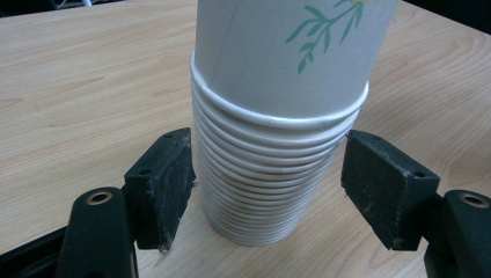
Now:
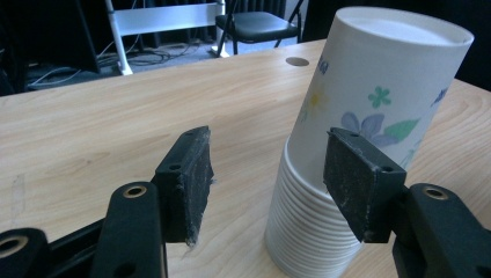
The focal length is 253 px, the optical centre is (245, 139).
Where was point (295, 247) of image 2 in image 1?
[222, 203]
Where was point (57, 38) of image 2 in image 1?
out of view
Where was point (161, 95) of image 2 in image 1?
[100, 33]
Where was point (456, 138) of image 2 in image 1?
[441, 81]
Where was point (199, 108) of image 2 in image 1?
[145, 48]
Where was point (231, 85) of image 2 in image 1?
[187, 22]
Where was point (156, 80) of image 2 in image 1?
[98, 17]
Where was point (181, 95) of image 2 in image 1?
[125, 33]
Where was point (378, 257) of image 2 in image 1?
[335, 212]
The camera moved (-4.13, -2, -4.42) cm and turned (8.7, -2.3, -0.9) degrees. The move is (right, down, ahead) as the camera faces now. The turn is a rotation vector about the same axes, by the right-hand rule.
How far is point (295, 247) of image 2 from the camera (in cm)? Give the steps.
Match in image 1: (222, 203)
Lens distortion: small
Without the rotation = (222, 203) rotated by (-8.7, 2.3, 0.9) degrees = (230, 245)
Parallax in x = 230 - 295 = -65 px
Pixels from centre = 230 - 245 = -15 px
Depth = (focal length * move right - pixels from centre * move ahead) / parallax = (253 * (-4.13) - (-15) * (-4.42)) / (-65) = (-1044.89 - 66.3) / (-65) = -1111.19 / (-65) = 17.1 cm
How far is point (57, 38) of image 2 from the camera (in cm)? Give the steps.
Match in image 1: out of view, so can't triangulate
Depth: about 141.1 cm
